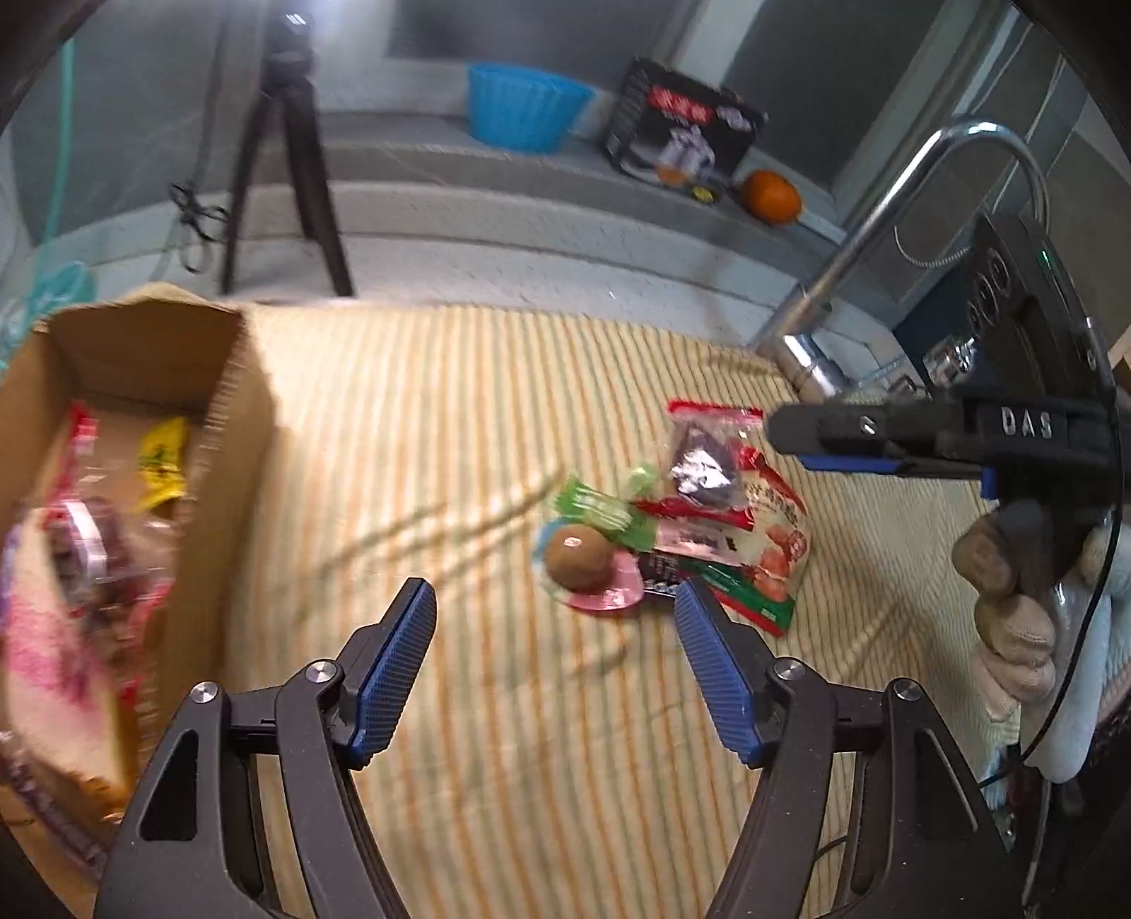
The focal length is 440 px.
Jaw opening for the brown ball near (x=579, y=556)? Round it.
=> 1 inch
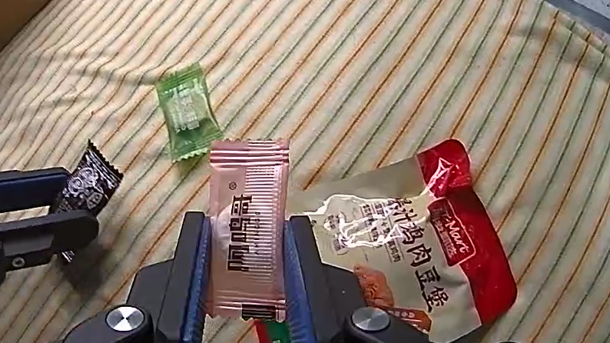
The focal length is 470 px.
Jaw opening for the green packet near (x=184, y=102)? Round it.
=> 1 inch
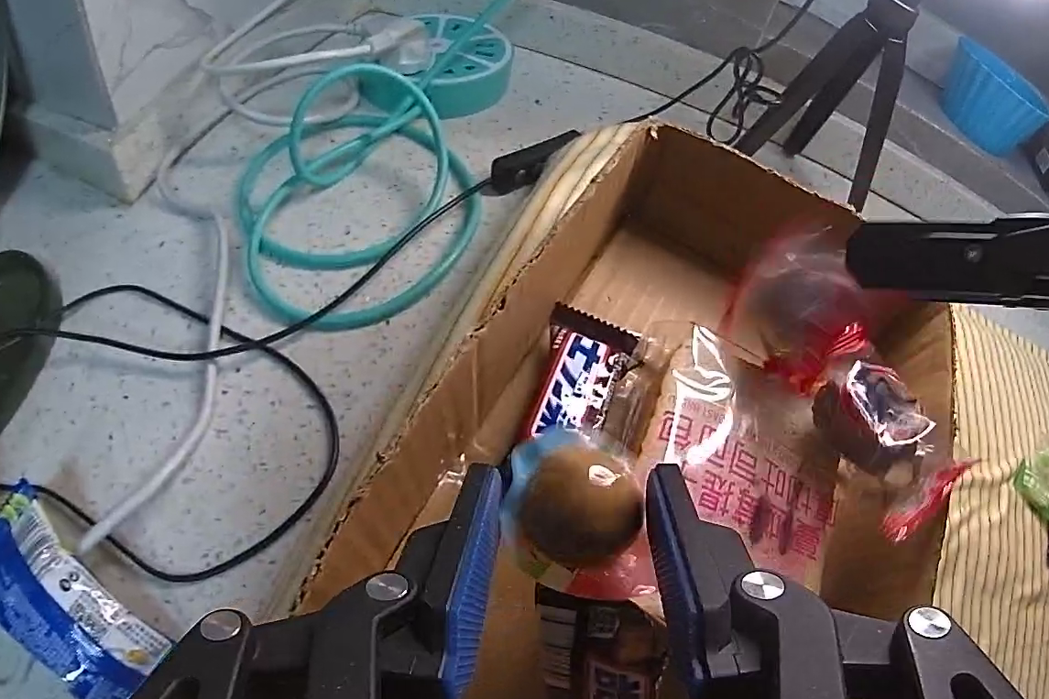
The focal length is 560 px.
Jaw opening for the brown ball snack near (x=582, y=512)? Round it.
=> 1 inch
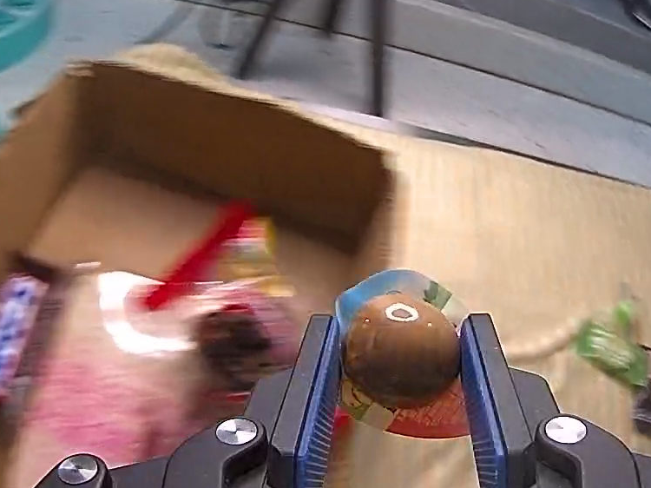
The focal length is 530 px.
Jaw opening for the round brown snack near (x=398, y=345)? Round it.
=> 1 inch
